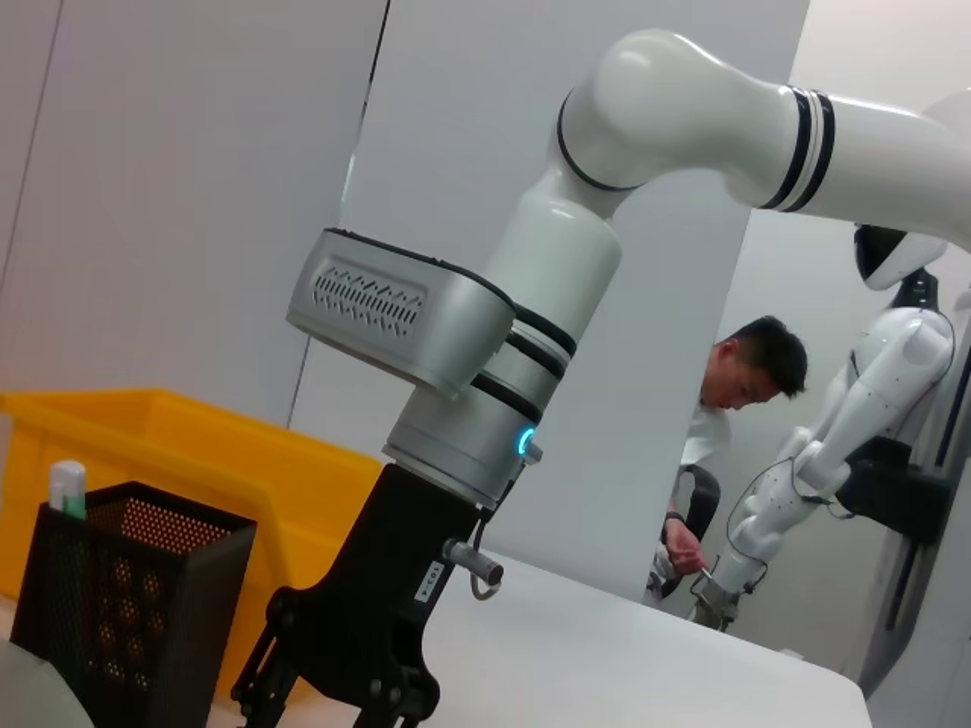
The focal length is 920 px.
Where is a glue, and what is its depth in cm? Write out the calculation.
Pixel: (67, 489)
Edge pixels: (67, 460), (67, 513)
Apparent size = 513 - 460 = 53 px
Actual size ≈ 2.4 cm
Distance = focal length * actual size / apparent size = 920 * 2.4 / 53 = 41.7 cm
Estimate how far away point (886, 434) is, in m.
1.997
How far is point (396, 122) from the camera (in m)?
0.940
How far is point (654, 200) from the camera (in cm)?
87.7
